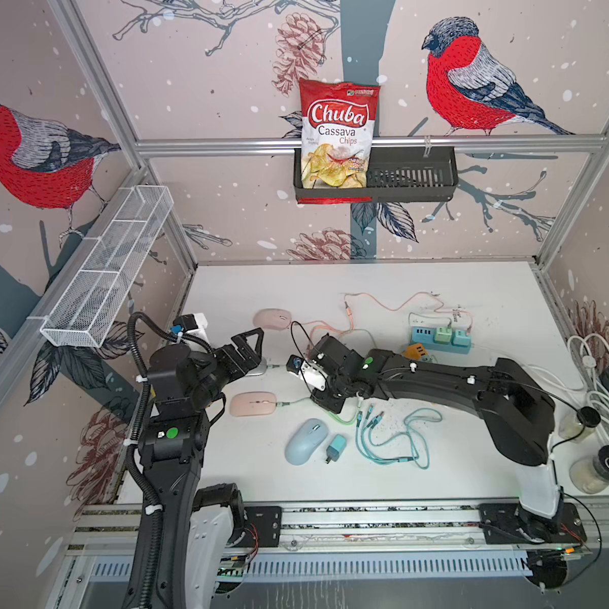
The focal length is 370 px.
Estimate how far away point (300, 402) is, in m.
0.92
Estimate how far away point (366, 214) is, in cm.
115.7
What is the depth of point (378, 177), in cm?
107.4
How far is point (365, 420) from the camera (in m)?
0.89
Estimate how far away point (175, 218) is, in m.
1.13
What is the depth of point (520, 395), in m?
0.54
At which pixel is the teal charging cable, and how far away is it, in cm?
(400, 448), 85.1 cm
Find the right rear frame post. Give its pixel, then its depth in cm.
(559, 224), 114.3 cm
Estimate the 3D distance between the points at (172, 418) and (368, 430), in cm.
46.8
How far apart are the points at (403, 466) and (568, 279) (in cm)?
77.7
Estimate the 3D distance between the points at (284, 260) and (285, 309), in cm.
23.5
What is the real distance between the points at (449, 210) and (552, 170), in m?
0.29
